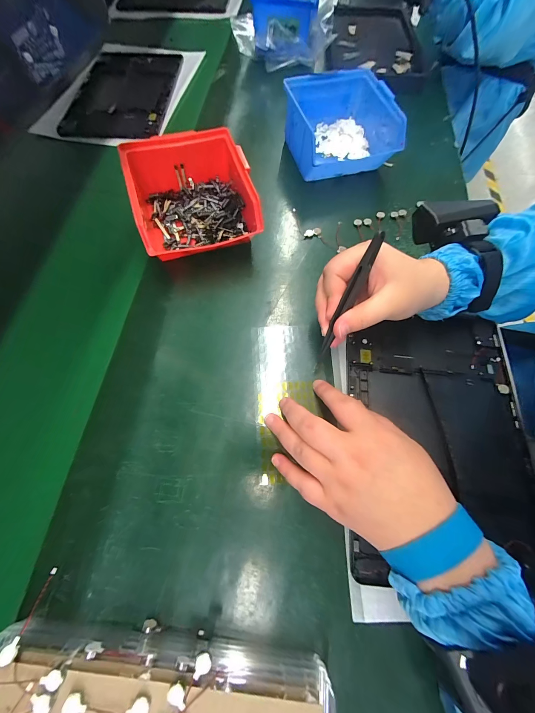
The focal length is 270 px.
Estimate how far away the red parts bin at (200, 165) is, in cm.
30.1
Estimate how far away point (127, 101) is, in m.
0.453
